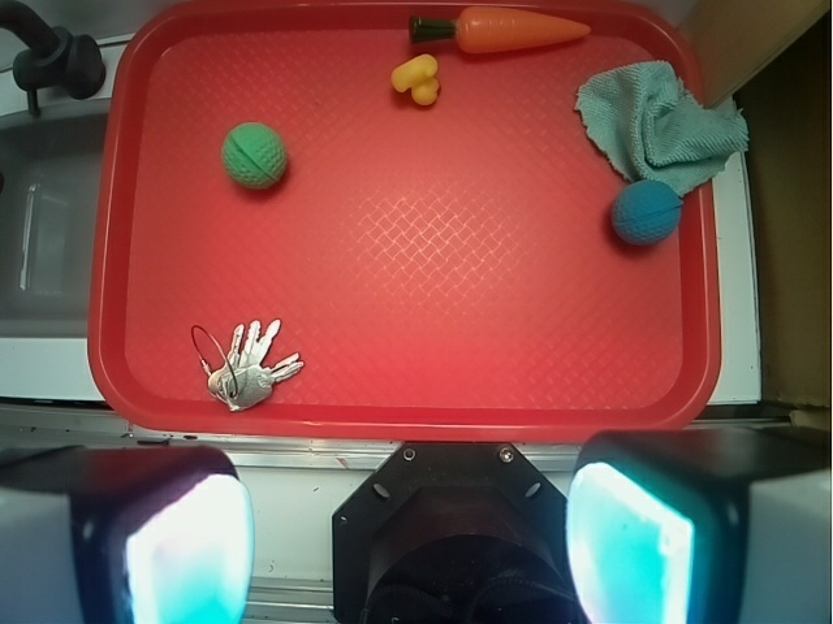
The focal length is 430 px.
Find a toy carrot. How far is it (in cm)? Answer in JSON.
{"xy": [508, 29], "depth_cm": 27.7}
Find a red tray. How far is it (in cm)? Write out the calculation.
Pixel: (428, 313)
Opposite edges: (98, 221), (712, 221)
Size in pixels = 712 - 98 = 614 px
Actual size ≈ 41.3 cm
Distance from the camera = focal length × actual size / size in pixels = 430 × 41.3 / 614 = 28.9 cm
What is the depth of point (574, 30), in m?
0.284
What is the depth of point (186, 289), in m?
0.294
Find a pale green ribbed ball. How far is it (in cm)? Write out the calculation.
Pixel: (253, 154)
Opposite edges: (254, 122), (254, 189)
Size in pixels = 189 - 122 = 67 px
Actual size ≈ 4.0 cm
Distance from the camera = focal length × actual size / size in pixels = 430 × 4.0 / 67 = 25.7 cm
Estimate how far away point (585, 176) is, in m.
0.284
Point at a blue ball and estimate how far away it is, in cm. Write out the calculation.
Pixel: (644, 212)
Opposite edges: (611, 212), (681, 212)
Size in pixels = 681 - 611 = 70 px
Actual size ≈ 4.0 cm
Distance from the camera = focal length × actual size / size in pixels = 430 × 4.0 / 70 = 24.6 cm
